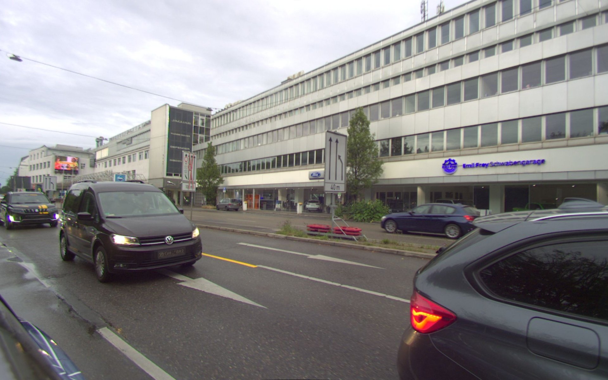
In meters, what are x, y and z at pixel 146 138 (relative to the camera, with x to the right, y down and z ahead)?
(-33.14, -10.57, 68.68)

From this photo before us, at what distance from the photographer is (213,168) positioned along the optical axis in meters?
49.3

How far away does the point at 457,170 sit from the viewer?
77.7 ft

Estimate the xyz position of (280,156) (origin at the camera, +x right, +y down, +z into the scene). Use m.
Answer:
(-2.47, -4.22, 42.26)

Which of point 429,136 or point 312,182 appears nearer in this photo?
point 429,136

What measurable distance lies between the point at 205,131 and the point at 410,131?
161 feet

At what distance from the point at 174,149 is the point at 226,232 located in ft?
178

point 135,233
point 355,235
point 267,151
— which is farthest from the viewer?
point 267,151

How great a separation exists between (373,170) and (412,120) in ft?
18.0

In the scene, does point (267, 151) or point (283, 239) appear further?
point (267, 151)

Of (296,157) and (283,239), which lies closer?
(283,239)

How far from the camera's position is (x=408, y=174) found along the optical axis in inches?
1056

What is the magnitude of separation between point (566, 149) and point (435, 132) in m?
9.99

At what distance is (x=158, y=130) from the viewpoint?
206 ft

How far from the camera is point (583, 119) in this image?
66.3 ft

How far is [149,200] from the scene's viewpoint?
25.1 feet

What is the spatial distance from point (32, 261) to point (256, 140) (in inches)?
1719

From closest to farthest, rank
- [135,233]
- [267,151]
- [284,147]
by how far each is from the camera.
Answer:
[135,233] → [284,147] → [267,151]

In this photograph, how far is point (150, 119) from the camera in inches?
2593

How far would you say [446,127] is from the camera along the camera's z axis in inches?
966

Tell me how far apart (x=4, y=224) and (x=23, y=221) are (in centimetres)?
75

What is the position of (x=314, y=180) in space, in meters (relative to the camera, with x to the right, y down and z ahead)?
(1.71, -0.93, 35.75)

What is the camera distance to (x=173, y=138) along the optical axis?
61.5 metres
